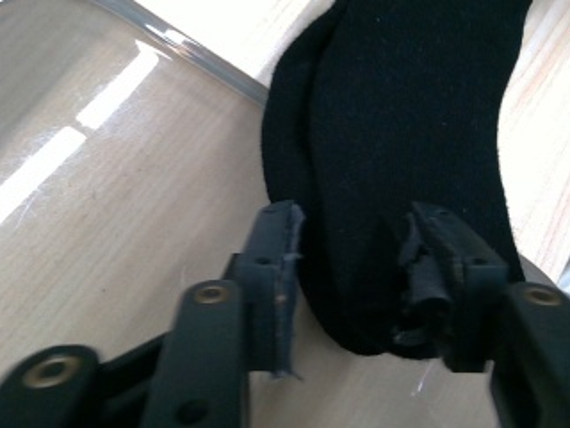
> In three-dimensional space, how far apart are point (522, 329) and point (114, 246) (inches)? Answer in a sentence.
The straight-line distance between point (522, 329) and point (114, 246) is 4.3in.
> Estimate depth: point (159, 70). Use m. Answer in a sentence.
Point (159, 70) sits 0.133m from the camera.
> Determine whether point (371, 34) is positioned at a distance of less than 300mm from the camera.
yes
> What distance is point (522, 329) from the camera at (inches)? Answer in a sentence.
In camera coordinates, point (522, 329) has a depth of 2.3in.
